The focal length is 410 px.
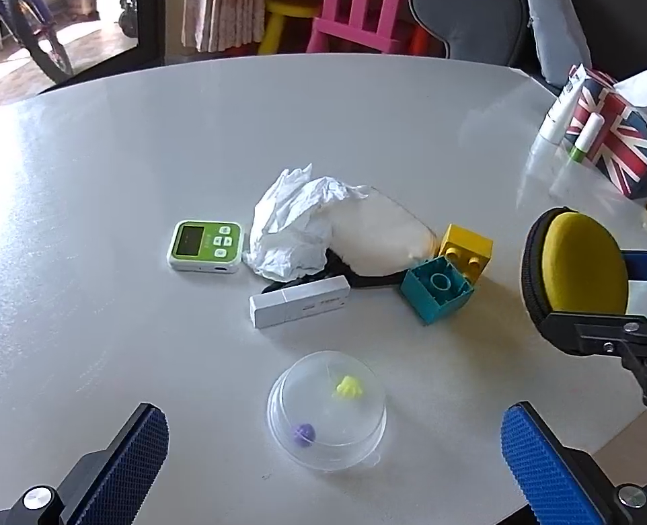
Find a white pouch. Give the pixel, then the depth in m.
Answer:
[377,238], 0.268 m

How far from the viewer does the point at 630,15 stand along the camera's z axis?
2.483 feet

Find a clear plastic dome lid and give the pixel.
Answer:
[326, 418]

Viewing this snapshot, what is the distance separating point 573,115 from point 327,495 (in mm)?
493

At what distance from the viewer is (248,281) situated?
251 millimetres

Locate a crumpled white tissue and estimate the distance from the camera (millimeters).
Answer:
(293,224), 229 millimeters

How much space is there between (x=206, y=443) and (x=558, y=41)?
79.1 centimetres

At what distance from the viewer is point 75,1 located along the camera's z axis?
173.5cm

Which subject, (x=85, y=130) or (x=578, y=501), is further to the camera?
(x=85, y=130)

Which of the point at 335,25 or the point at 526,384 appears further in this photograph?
the point at 335,25

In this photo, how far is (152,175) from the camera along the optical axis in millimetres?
307

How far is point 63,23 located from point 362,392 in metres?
2.704

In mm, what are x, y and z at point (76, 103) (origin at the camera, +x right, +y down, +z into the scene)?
(-274, -181, 377)

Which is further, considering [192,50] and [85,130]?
[192,50]

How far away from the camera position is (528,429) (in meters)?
0.089

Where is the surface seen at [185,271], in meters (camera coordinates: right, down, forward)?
(-0.087, 0.005, 0.250)

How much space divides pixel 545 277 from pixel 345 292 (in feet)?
0.365

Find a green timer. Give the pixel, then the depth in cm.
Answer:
(204, 245), 25.6 cm

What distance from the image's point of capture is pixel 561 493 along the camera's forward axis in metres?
0.069

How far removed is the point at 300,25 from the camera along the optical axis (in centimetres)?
134.0

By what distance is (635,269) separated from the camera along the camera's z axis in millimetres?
198
